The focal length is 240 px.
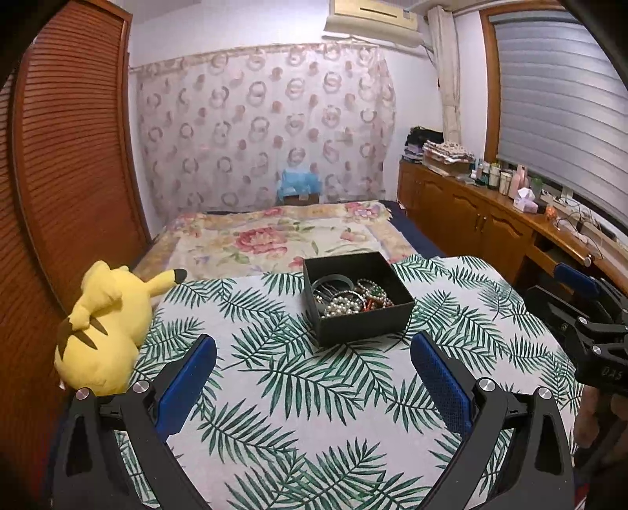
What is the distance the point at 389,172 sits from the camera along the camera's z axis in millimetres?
2132

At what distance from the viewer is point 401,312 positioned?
29.4cm

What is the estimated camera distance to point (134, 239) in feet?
3.254

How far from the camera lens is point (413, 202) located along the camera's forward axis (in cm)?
199.8

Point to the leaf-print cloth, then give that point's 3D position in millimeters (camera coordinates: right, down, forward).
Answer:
[298, 411], at (-17, 157, 230)

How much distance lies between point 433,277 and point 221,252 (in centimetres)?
92.8

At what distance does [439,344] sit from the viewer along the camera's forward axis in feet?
0.975

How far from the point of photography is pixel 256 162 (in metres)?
1.891

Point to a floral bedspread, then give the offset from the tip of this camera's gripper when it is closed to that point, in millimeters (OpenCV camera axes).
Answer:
[274, 239], offset (-192, -172, 1040)

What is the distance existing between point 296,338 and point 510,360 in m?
0.325

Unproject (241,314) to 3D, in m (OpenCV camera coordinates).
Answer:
(-0.110, 0.072, 0.353)

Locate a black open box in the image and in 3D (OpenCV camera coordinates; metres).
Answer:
(367, 327), at (0.068, 0.077, 0.296)

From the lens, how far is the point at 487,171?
4.531 feet

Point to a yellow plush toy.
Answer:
(102, 325)

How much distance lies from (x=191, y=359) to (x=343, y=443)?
19.7cm

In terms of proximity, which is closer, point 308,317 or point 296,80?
point 308,317

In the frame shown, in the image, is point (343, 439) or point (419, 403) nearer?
point (343, 439)

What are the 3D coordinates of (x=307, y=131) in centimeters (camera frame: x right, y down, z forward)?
(-5.0, -116.1, 183.6)

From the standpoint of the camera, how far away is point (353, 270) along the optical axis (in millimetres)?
396

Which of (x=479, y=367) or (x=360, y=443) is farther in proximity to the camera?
(x=479, y=367)

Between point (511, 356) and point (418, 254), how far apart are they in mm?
820
